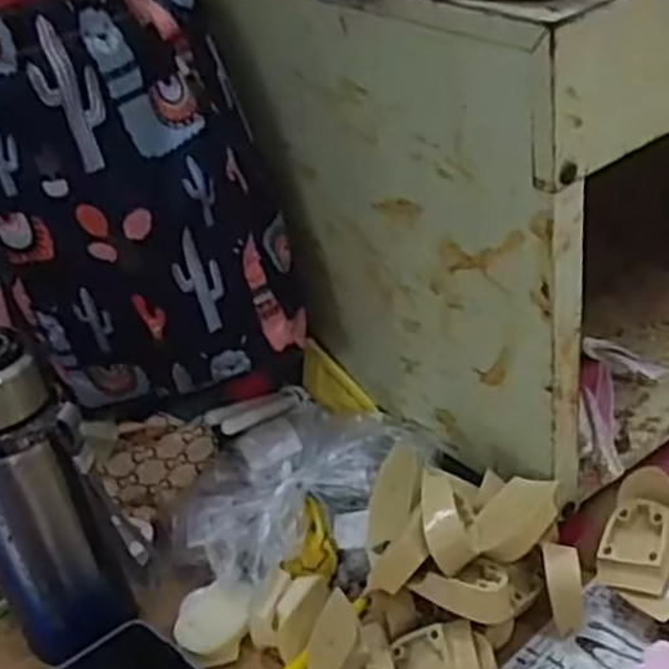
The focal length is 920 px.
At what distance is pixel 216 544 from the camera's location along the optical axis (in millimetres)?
547

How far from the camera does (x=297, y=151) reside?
605 mm

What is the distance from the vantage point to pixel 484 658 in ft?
1.522

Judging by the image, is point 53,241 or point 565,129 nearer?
point 565,129

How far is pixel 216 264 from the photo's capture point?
0.563 meters

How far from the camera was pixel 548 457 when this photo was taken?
0.510m

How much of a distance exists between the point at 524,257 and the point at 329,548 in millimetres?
215

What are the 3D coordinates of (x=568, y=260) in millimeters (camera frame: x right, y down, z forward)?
(112, -33, 449)

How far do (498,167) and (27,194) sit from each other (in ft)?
0.809

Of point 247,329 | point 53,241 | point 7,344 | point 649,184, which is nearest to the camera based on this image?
point 7,344

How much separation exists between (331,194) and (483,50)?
0.183 m

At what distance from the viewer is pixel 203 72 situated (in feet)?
1.874

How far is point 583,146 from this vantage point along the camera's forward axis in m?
0.426

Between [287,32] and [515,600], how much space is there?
0.338 meters

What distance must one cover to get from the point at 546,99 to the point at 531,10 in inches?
1.33

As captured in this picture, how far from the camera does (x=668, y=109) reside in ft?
1.488

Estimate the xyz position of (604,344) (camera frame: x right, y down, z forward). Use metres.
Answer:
(0.174, 0.008, 0.591)

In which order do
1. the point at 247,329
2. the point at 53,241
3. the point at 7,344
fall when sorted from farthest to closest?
the point at 247,329, the point at 53,241, the point at 7,344

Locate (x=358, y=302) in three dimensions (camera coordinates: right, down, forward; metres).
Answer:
(0.017, -0.018, 0.629)

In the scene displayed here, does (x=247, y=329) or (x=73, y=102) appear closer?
(x=73, y=102)

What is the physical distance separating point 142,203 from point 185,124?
0.050 m

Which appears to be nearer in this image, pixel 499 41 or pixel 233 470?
pixel 499 41

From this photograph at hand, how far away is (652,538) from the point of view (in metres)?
0.488
